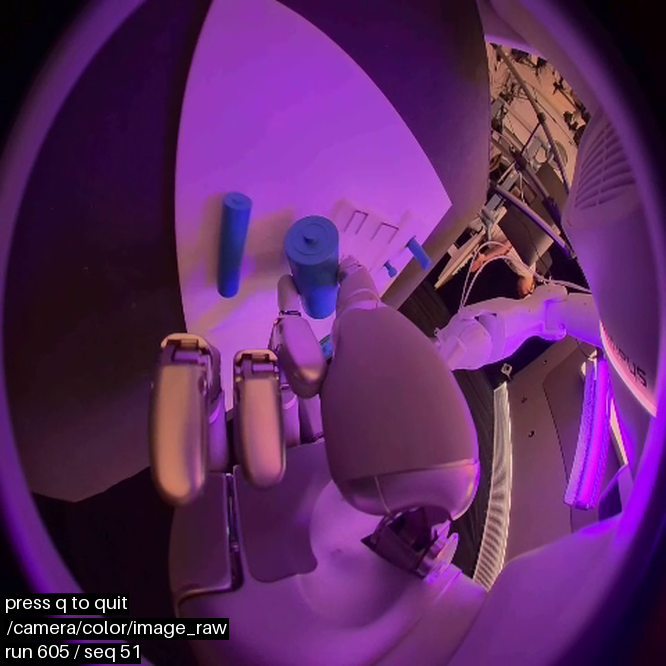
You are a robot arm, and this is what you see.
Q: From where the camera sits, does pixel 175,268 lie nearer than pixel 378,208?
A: yes
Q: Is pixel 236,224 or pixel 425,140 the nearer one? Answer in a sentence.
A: The nearer one is pixel 236,224.
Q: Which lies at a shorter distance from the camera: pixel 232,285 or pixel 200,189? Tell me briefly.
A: Should be pixel 200,189.
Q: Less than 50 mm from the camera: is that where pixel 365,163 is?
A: no
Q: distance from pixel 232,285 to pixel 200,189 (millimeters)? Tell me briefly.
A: About 47 mm.
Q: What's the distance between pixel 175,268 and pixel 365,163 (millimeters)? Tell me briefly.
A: approx 134 mm
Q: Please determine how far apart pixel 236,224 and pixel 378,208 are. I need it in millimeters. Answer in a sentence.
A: My estimate is 134 mm.
